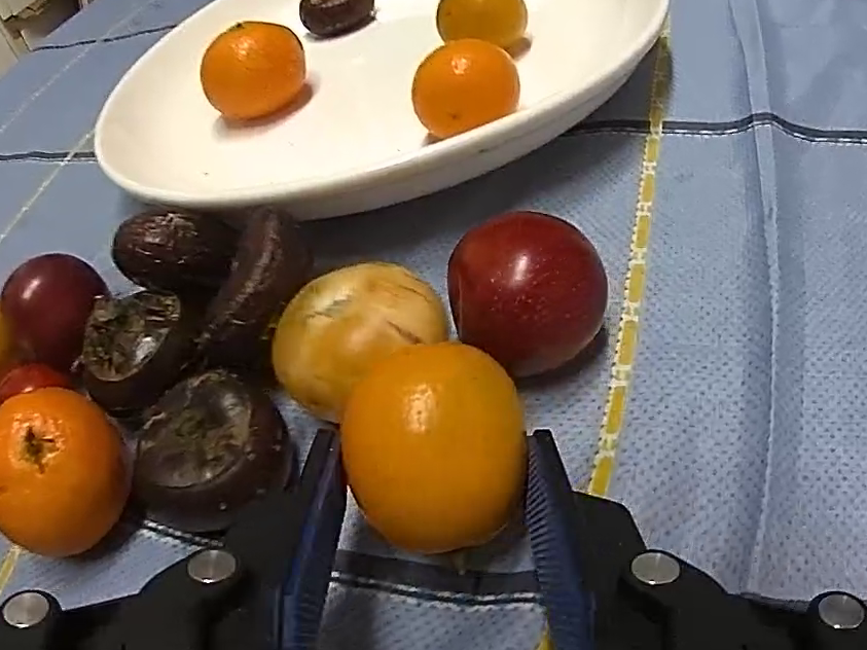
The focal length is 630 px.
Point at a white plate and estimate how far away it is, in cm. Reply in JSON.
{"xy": [364, 85], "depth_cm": 26.5}
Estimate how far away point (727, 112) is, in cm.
21.0
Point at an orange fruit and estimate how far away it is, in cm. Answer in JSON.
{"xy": [433, 444], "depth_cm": 10.5}
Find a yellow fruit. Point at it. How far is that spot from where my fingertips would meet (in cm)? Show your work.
Where the fingertips would meet: at (442, 462), depth ~ 12.9 cm
Yellow fruit: at (358, 331), depth ~ 13.8 cm
Ahead = object depth - fingertip depth = 13.8 - 12.9 = 0.9 cm
Right of the fingertips ~ -1.8 cm
Down from the fingertips ~ -2.7 cm
Distance = sqrt(ahead**2 + right**2 + down**2) = sqrt(0.9**2 + (-1.8)**2 + (-2.7)**2) = 3.4 cm
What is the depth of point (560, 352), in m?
0.139
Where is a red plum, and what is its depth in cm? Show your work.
Position in the image: (528, 290)
Edges: (506, 214), (551, 372)
Size in pixels = sqrt((551 - 506)**2 + (372 - 214)**2) = 164 px
Real size ~ 3.8 cm
Depth = focal length * real size / size in pixels = 630 * 3.8 / 164 = 14.6 cm
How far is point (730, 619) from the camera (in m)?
0.066
